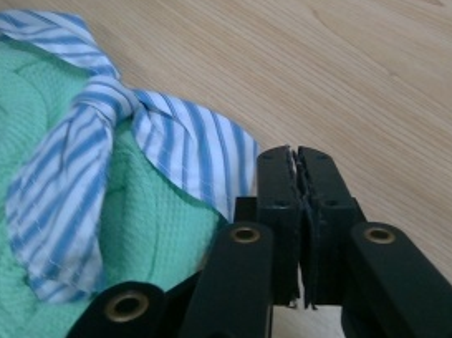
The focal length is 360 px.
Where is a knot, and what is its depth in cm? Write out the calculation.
Position in the image: (105, 95)
Opposite edges: (86, 85), (127, 116)
Size in pixels = sqrt((127 - 86)^2 + (116 - 85)^2) = 51 px
Physical size: about 2.0 cm
Depth = focal length * physical size / size in pixels = 360 * 2.0 / 51 = 14.1 cm
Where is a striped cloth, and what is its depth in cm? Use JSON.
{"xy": [201, 149], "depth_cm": 14.1}
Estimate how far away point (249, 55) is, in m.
0.185
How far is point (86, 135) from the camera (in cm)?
13.1
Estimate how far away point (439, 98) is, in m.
0.173
